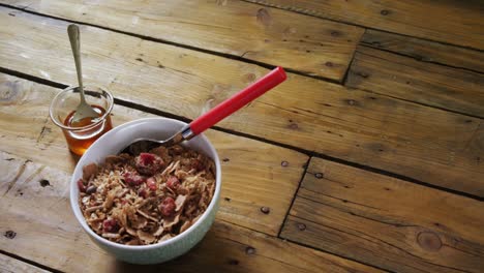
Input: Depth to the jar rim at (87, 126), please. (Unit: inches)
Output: The camera is 37.2in from the jar rim at (87, 126).
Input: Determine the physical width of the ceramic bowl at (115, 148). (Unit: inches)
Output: Approximately 5.9in.
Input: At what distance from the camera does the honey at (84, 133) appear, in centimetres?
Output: That's 96.4cm.
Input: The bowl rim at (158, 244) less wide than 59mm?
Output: nope
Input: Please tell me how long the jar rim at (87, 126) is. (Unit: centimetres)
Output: I'd say 7.1cm.
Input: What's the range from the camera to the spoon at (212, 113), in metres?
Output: It's roughly 0.868m from the lens.
